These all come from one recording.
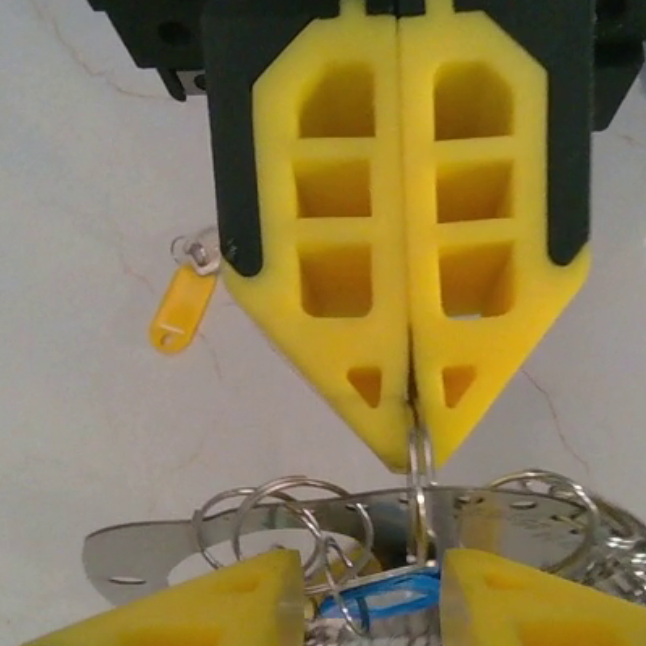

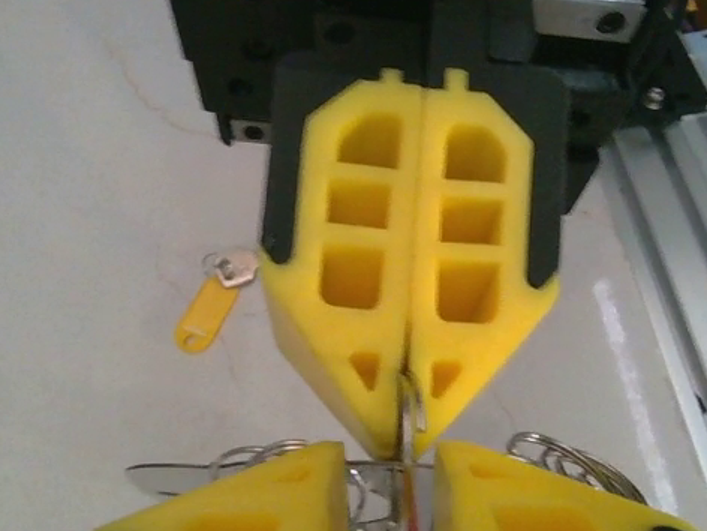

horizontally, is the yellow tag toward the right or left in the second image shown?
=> left
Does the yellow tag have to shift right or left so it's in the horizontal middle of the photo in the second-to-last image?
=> right
